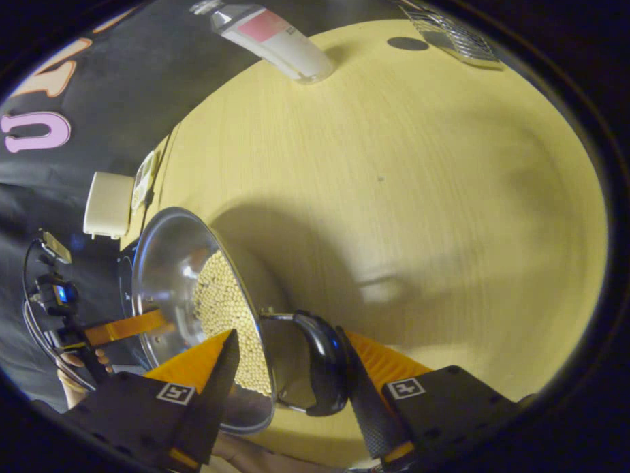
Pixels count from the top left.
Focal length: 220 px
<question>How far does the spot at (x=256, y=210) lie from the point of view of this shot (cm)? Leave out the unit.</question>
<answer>22.0</answer>
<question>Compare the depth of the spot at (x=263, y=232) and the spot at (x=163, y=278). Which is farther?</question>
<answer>spot at (x=163, y=278)</answer>
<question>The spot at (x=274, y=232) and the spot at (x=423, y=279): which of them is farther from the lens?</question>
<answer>spot at (x=274, y=232)</answer>
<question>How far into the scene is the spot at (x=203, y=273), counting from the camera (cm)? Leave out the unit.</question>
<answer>24.8</answer>
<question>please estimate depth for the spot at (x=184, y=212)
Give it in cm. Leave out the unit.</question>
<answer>16.4</answer>
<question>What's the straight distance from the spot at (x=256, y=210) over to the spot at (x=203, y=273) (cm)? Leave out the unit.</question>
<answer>12.0</answer>
